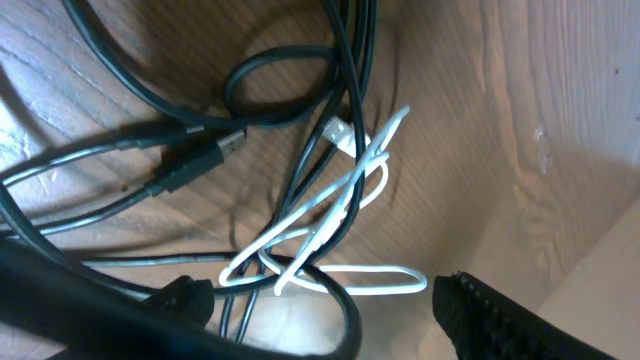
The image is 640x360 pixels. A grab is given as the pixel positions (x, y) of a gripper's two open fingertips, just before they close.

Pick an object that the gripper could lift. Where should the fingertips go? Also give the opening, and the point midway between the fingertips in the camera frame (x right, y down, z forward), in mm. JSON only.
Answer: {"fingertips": [[289, 197], [371, 223]], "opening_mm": 63, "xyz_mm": [7, 17, 174]}

